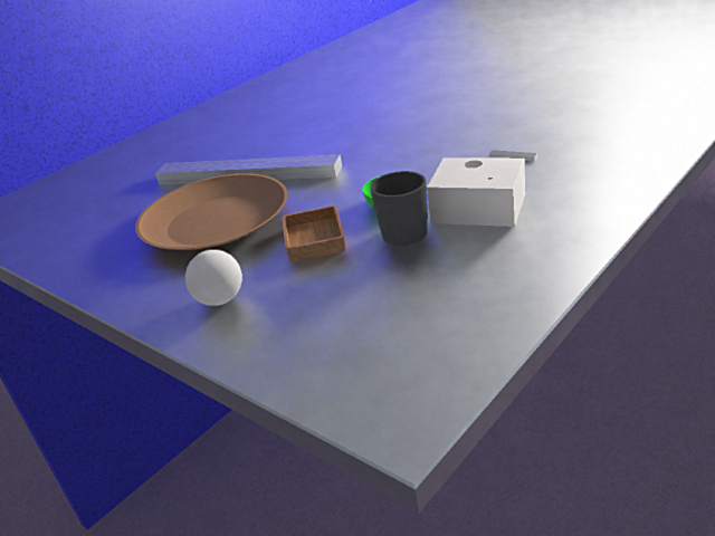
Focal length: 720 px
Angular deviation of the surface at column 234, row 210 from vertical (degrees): 90
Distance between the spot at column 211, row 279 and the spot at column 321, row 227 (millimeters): 180
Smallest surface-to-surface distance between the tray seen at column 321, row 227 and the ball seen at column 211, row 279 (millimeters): 64
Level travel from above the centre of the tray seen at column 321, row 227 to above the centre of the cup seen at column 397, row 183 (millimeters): 104
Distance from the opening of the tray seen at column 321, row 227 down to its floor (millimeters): 15
